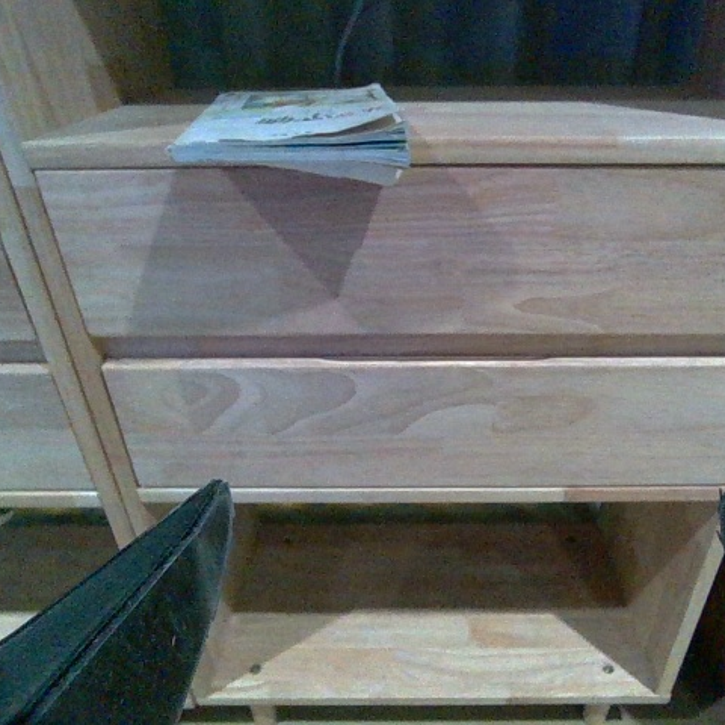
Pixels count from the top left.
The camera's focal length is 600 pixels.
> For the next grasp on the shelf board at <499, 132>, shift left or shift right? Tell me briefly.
From the hand's current position, the shelf board at <499, 132> is to the right.
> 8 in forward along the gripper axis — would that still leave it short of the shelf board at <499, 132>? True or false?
true
